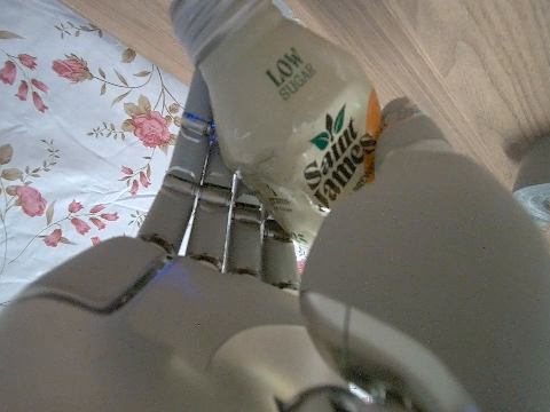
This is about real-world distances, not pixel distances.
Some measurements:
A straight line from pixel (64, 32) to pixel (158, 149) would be 18.5 cm long.
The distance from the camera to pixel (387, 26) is 20.9 cm.
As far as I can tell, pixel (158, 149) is 41.6 cm from the camera.
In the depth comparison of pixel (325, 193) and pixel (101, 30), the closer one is pixel (325, 193).
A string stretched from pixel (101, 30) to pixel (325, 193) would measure 44.3 cm.
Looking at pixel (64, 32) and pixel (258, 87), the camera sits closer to pixel (258, 87).
